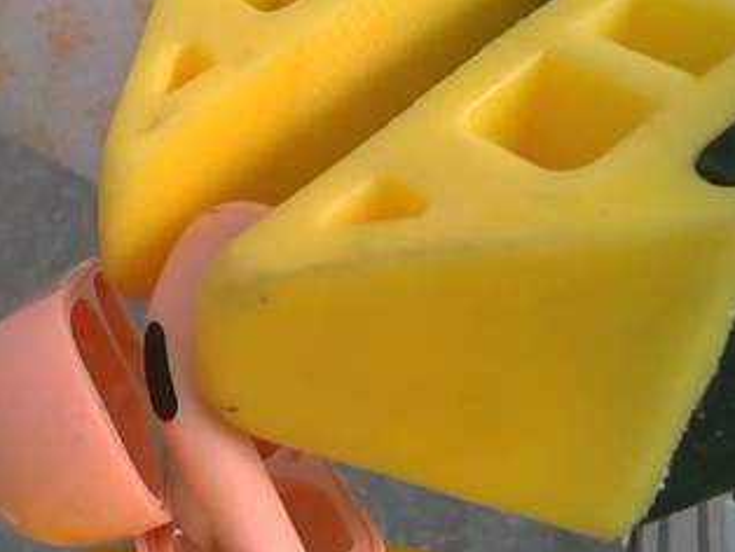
how far between point x=373, y=373 and point x=62, y=160
In cm, please. No need to be exact. Leave out the unit.
Answer:
84
Point x=516, y=80 — depth, in cm? No need to be exact. Leave out the unit.
Answer:
7
How far apart, point to point, are point x=104, y=429 and point x=516, y=80, in cm? No need to be exact. Leave out the unit.
Answer:
4
What is the distance between point x=640, y=256 and point x=242, y=459, measured point to point, in cm? No need to be exact. Leave out the unit.
Answer:
3
I need to know which is nearer the camera, point x=640, y=256 or point x=452, y=5.
Answer:
point x=640, y=256
